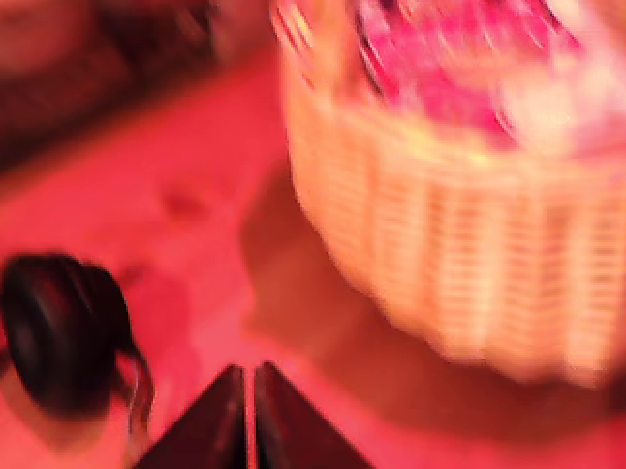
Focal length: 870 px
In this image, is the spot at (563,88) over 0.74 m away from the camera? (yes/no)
No.
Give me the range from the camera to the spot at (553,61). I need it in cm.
About 39.1 cm.
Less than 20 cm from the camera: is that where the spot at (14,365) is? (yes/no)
No.
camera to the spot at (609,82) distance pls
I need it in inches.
Around 14.4 in.
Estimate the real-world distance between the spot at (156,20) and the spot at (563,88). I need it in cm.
I'd say 26.7 cm.
